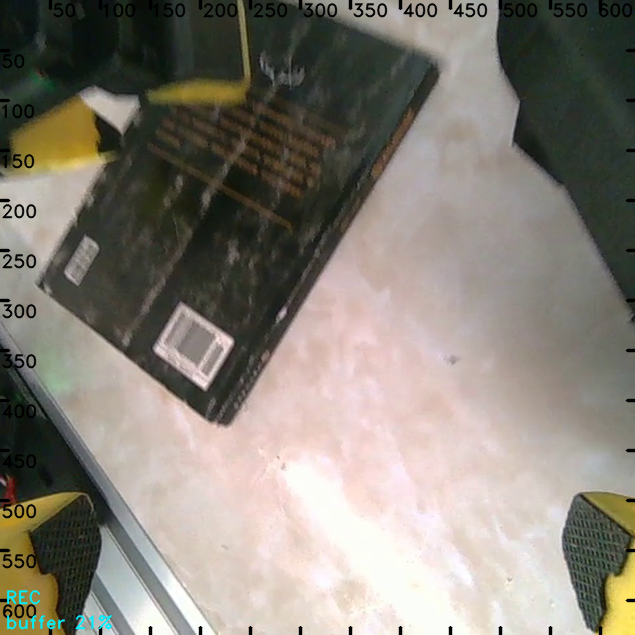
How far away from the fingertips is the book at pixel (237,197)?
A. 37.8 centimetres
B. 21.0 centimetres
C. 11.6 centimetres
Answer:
B.
